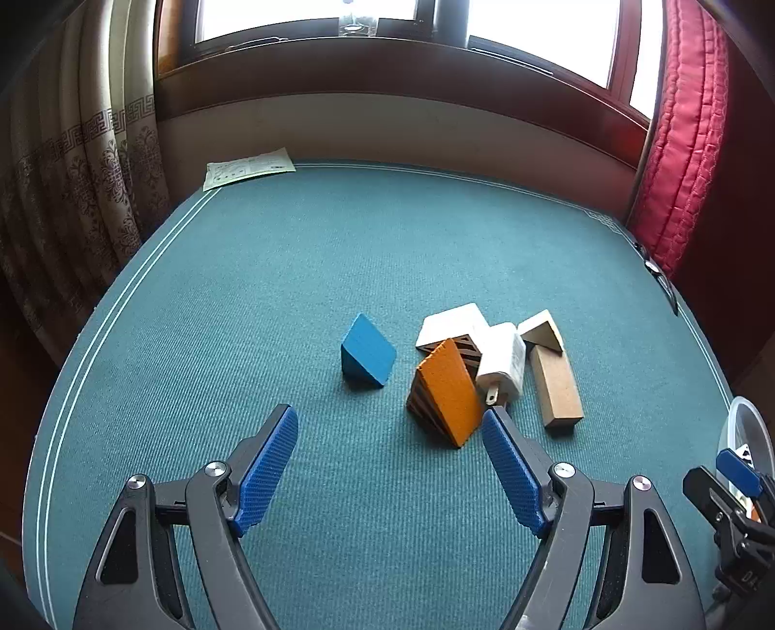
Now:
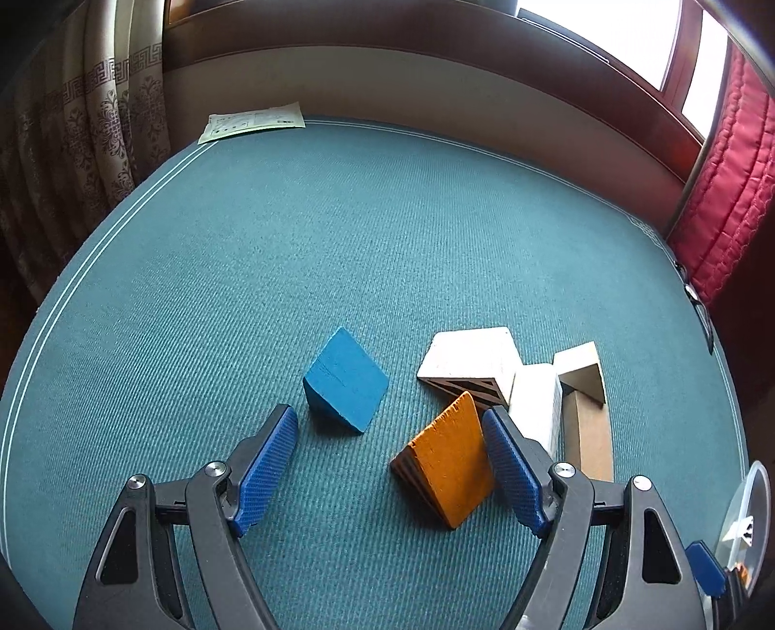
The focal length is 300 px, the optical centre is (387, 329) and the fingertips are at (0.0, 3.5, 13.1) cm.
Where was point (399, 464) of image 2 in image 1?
[412, 396]
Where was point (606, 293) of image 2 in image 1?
[564, 276]
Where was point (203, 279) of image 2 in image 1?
[243, 297]
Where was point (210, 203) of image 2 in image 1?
[231, 240]
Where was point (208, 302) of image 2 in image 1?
[251, 313]
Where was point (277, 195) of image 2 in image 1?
[288, 230]
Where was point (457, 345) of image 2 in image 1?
[440, 320]
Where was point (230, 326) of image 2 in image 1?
[273, 327]
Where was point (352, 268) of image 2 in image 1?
[358, 280]
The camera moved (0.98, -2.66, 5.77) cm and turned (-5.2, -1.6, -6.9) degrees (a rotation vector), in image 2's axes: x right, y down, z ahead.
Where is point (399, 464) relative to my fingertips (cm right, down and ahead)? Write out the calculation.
Same point in image 1: (412, 396)
Lens distortion: small
Corrected for the turn = (412, 396) rotated by (5.2, 1.6, 6.9) degrees = (413, 371)
Parallax in y = 371 − 464 = -93 px
Pixels from centre = 371 − 329 = 42 px
Depth = (focal length × move down − pixels from centre × move ahead) / parallax = (300 × (-2.66) − 42 × 5.77) / (-93) = (-798 − 242.34) / (-93) = -1040.34 / (-93) = 11.2 cm
Right of the camera ≈ 0.5 cm
Down from the camera ≈ 5.4 cm
Offset = (right, down, depth) − fingertips = (0.5, 5.4, 11.2) − (0.0, 3.5, 13.1) = (0.5, 1.9, -1.9) cm
Would the fingertips close on that exact spot? maybe
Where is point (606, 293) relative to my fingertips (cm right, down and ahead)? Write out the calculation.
Same point in image 1: (564, 276)
Lens distortion: too large to triangulate
Depth ≈ 21.2 cm
Right of the camera ≈ 19.4 cm
Down from the camera ≈ -3.2 cm
Offset = (right, down, depth) − fingertips = (19.4, -3.2, 21.2) − (0.0, 3.5, 13.1) = (19.4, -6.7, 8.1) cm
Would the fingertips close on that exact spot? no
